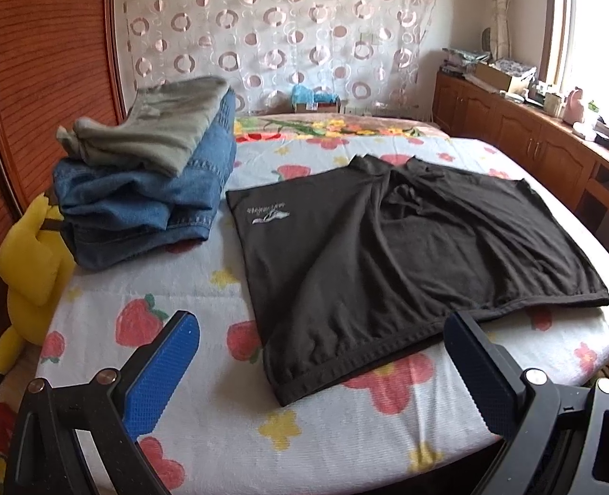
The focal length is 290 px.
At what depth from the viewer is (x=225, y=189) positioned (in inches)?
13.94

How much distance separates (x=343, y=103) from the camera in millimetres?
1964

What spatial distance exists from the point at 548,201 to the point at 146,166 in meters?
0.537

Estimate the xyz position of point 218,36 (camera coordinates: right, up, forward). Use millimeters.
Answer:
(-601, 1401, 1550)

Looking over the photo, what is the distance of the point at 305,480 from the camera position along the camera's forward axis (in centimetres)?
13.1

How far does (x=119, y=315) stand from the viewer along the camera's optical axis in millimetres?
215

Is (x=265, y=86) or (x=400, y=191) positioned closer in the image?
(x=400, y=191)

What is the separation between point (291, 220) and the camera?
30.3 centimetres

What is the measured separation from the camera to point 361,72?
181.8 centimetres

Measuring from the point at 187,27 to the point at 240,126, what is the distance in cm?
105.4

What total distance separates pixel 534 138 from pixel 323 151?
1427mm

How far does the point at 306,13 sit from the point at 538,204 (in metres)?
1.939

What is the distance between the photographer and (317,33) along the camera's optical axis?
1.624 meters

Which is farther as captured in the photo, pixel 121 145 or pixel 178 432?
pixel 121 145

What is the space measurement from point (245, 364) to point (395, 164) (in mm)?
330

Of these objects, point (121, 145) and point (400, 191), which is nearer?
point (121, 145)

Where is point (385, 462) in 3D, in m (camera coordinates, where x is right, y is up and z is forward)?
(0.046, -0.129, 0.137)

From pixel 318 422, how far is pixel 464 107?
211.9cm

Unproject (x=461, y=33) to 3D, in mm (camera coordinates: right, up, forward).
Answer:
(1197, 1651, 1593)

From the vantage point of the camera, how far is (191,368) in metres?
0.186

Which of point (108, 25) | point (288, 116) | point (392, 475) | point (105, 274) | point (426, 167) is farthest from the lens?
point (288, 116)

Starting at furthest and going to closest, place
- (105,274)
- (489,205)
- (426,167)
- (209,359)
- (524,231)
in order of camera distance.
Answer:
1. (426,167)
2. (489,205)
3. (524,231)
4. (105,274)
5. (209,359)

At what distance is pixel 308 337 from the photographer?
19.5 centimetres
